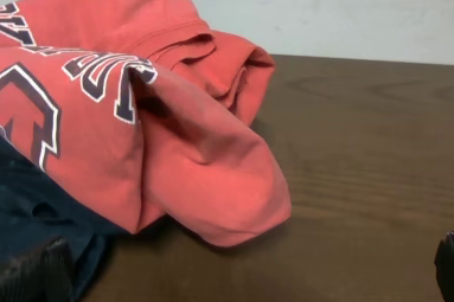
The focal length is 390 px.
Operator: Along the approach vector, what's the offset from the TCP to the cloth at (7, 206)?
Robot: 13.3 cm
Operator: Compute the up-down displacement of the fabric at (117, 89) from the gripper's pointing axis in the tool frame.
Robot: Up: 0.1 cm
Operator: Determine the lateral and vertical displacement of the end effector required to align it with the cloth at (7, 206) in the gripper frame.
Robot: Left: 16.7 cm, then down: 9.4 cm
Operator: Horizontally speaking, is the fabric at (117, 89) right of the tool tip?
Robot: No
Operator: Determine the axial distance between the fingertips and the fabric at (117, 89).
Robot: 10.7 cm
